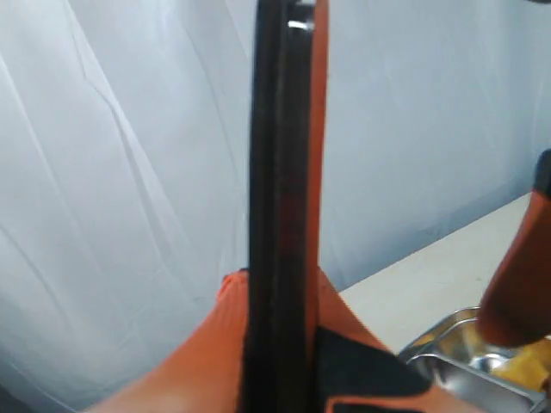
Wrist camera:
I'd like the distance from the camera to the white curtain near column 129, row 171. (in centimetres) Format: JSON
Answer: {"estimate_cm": 71.9}
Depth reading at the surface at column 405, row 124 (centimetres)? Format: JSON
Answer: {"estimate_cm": 88.4}
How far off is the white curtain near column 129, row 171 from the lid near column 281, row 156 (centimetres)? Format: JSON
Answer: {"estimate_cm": 69.2}
